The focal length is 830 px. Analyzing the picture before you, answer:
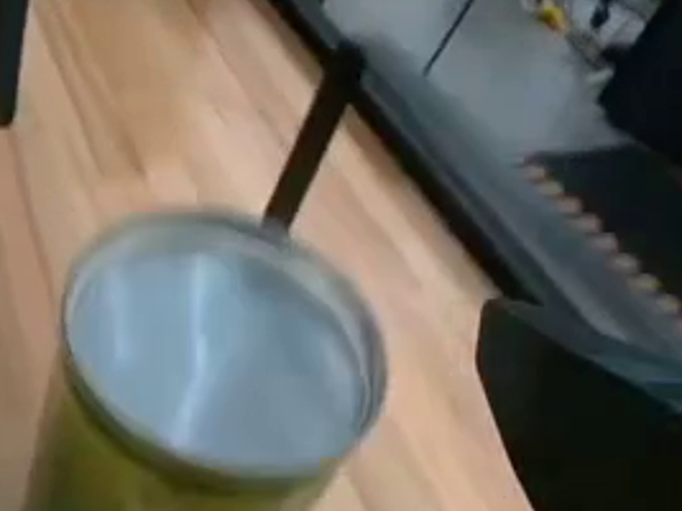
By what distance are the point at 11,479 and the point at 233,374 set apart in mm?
155

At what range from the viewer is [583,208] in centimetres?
224.3

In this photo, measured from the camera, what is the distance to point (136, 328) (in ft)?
0.558

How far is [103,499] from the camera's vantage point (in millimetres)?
165

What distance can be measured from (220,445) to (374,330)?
0.048 meters

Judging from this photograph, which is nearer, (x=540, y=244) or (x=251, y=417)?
(x=251, y=417)

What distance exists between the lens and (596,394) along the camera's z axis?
0.303 ft

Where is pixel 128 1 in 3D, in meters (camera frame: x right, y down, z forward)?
(-0.146, -0.176, 0.548)

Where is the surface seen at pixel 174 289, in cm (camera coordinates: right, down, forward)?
(-3.7, 0.8, 18.1)

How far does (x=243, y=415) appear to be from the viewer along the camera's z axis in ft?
0.532

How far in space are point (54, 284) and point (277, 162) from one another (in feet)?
0.544

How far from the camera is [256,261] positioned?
19.3 centimetres

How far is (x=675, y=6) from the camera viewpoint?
249.7 centimetres

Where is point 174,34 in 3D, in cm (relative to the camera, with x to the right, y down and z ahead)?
(-11.0, -14.7, 53.3)

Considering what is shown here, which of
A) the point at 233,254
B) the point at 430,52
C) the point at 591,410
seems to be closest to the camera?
the point at 591,410

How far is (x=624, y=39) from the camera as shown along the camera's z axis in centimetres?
309.7

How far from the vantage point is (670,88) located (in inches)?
99.66

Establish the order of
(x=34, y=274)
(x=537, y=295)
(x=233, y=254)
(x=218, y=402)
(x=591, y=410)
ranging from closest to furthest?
(x=591, y=410) → (x=218, y=402) → (x=233, y=254) → (x=34, y=274) → (x=537, y=295)

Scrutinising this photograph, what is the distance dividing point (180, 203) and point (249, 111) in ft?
0.346

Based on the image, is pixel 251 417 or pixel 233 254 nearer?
pixel 251 417

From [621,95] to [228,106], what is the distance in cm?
237.8

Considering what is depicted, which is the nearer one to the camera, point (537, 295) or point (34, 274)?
point (34, 274)

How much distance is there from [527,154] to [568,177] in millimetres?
117
